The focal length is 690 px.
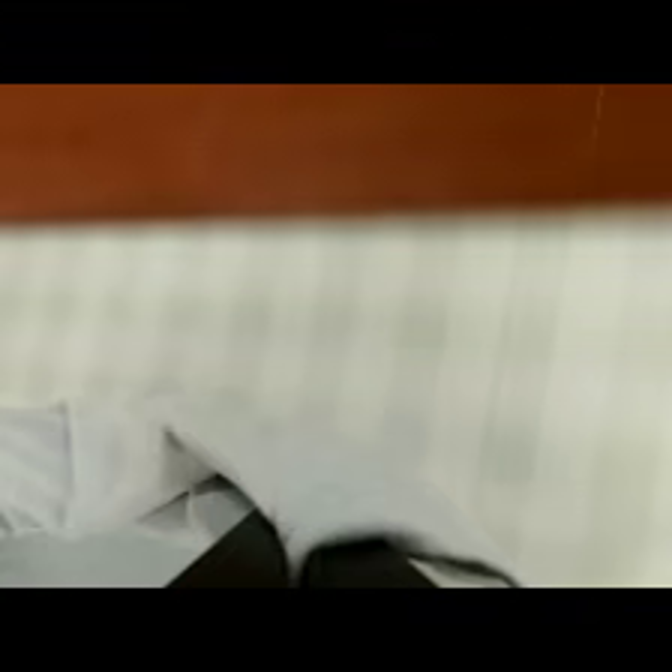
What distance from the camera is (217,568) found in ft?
0.453

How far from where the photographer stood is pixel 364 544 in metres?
0.153

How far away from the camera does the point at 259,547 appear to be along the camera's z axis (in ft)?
0.492

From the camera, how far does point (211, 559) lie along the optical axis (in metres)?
0.143

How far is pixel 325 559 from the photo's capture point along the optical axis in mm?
153
